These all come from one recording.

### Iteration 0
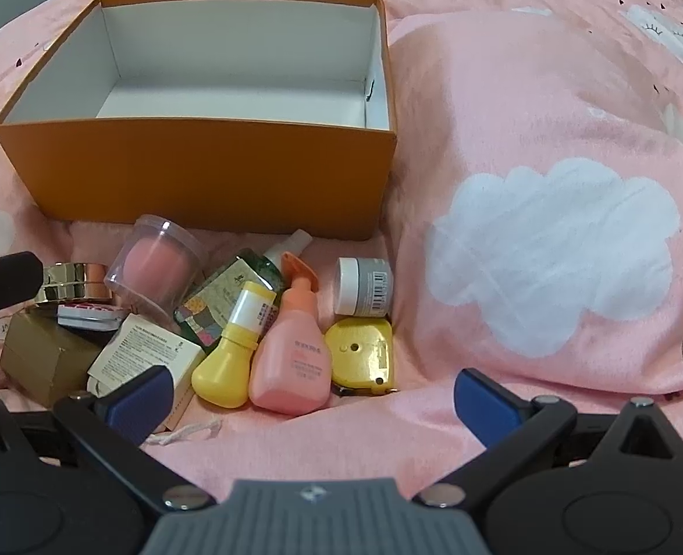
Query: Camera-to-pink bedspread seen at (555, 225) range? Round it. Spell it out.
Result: Twenty-two centimetres
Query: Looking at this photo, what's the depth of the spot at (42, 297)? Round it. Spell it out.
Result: Twenty-six centimetres

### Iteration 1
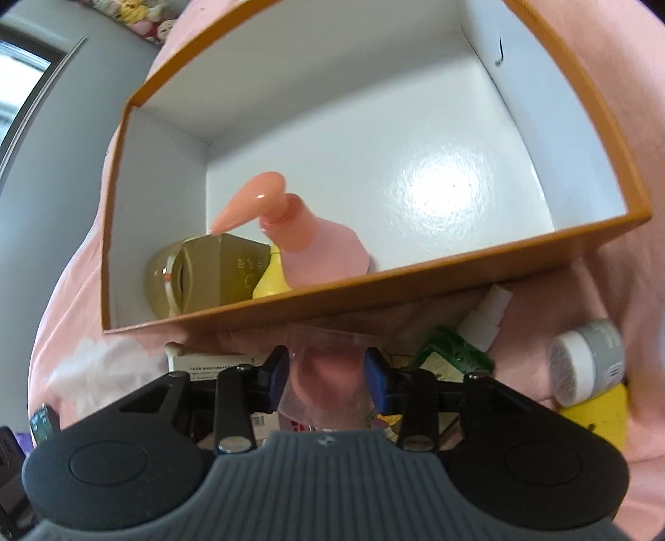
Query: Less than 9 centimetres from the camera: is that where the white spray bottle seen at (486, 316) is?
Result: No
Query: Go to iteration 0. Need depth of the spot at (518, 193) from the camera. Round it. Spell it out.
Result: Twenty-three centimetres
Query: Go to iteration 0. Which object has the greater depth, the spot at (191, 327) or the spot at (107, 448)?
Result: The spot at (191, 327)
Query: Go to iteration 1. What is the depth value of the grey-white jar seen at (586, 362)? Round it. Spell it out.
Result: Eleven centimetres
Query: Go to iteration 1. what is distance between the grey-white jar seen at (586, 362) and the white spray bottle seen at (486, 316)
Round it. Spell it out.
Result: Six centimetres
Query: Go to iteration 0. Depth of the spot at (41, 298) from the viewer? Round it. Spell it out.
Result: Twenty-six centimetres
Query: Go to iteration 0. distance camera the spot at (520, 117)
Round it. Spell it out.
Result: Twenty-five centimetres
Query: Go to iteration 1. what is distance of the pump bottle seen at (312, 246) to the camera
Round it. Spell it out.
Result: Sixteen centimetres
